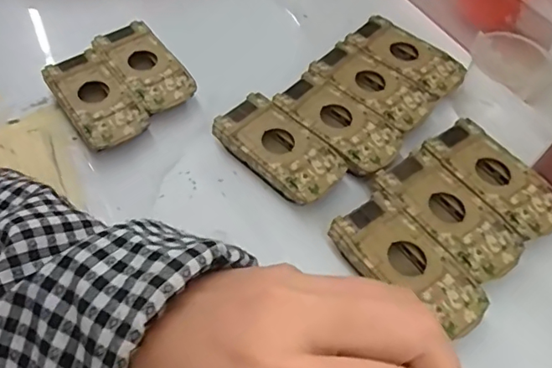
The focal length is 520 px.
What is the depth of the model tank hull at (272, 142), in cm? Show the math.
Opposite edges: (230, 110), (328, 190)
Actual size: about 9.4 cm
Apparent size = sqrt((328 - 230)^2 + (190 - 110)^2) = 127 px
Distance = focal length * actual size / apparent size = 520 * 9.4 / 127 = 38.5 cm
